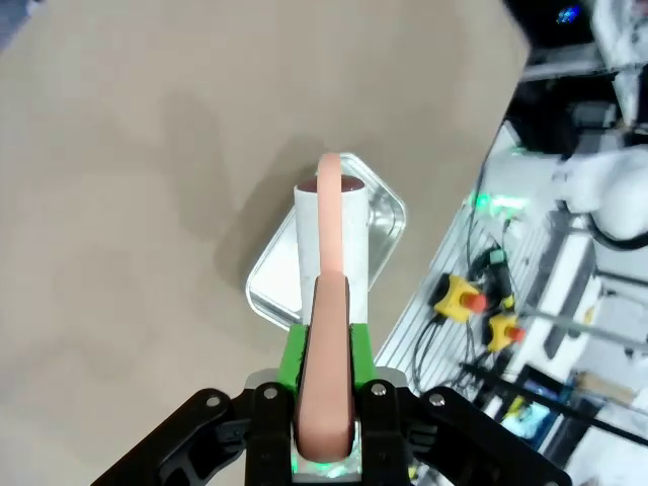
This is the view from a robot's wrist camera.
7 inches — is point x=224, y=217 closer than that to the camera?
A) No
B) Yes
A
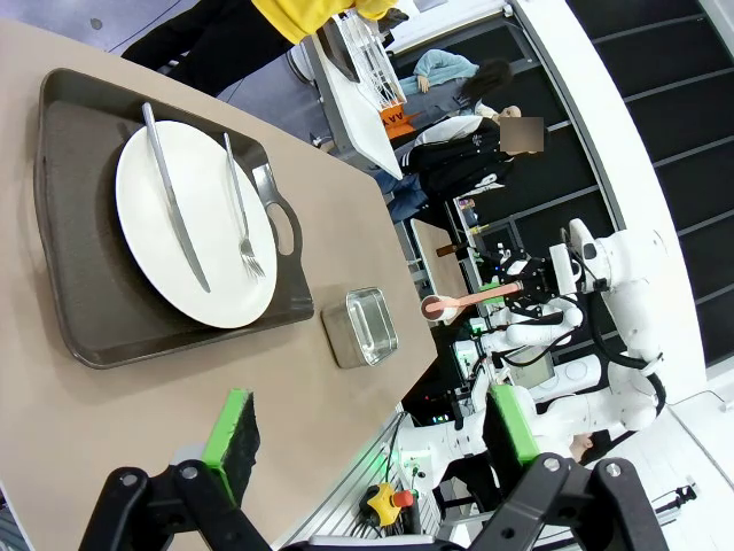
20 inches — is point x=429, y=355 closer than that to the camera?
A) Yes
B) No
B
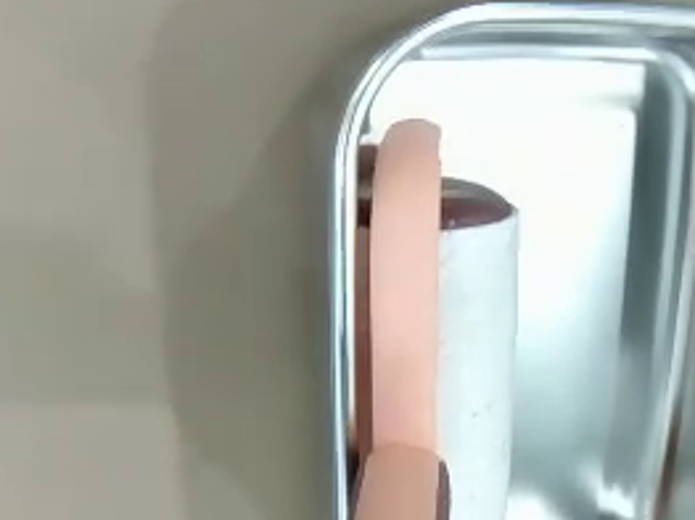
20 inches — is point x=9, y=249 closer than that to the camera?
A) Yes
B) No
A
